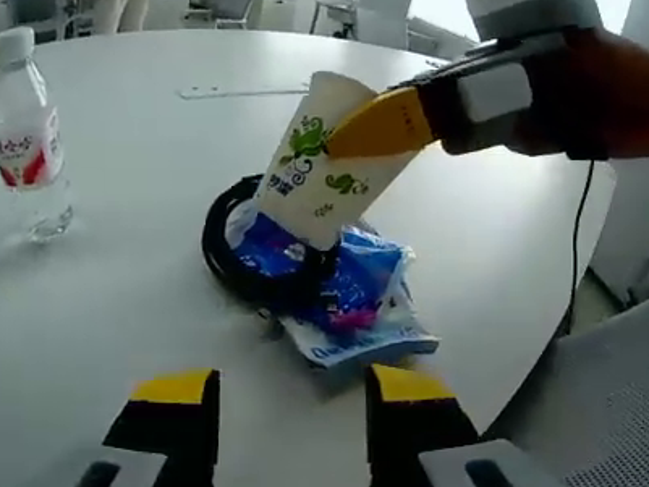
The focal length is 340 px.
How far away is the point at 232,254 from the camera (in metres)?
0.235

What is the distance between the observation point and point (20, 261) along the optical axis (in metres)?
0.197

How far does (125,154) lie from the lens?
33.2 centimetres

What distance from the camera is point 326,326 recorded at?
0.783 ft

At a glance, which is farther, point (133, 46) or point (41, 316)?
point (133, 46)

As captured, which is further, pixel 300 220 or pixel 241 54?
pixel 241 54

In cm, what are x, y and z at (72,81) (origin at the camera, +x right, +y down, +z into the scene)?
(-46.0, -29.4, 44.6)

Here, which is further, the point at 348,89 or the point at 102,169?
the point at 102,169

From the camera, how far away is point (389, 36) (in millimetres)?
1539

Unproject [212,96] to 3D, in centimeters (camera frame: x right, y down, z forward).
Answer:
(-18.0, -24.0, 49.8)

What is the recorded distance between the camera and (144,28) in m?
2.240

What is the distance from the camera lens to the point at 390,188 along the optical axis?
0.418m

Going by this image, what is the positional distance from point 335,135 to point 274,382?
15.5 centimetres

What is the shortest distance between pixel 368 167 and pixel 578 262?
0.477 metres

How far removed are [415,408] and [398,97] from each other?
0.381 feet

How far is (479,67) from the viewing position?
12.3 centimetres

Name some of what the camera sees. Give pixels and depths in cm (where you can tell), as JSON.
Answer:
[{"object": "white round table", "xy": [8, 322], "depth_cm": 16.1}, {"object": "black cable coil", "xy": [246, 261]}, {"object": "clear water bottle", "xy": [25, 138]}, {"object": "blue packets", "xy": [361, 309], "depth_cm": 24.2}, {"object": "white paper cup", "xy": [321, 165], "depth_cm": 15.9}, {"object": "mesh chair", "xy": [638, 403]}]
